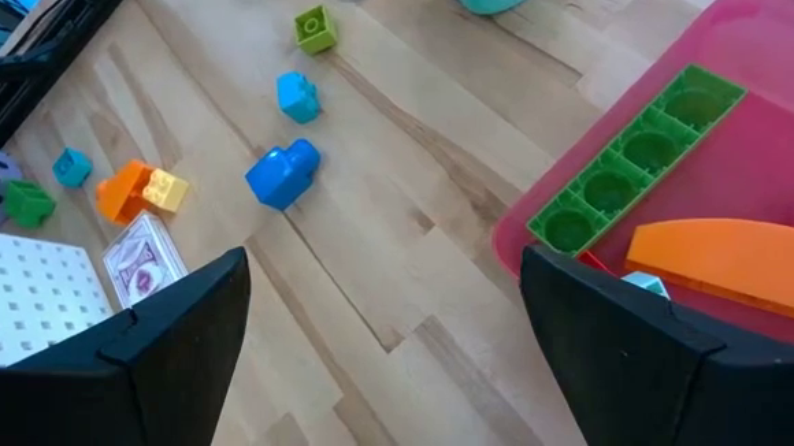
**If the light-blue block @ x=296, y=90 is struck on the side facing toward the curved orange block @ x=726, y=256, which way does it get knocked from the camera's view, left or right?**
Left

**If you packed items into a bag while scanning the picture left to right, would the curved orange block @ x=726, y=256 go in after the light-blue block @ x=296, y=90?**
Yes

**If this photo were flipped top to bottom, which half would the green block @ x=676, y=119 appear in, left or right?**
Right

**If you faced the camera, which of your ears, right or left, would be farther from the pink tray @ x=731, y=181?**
Right

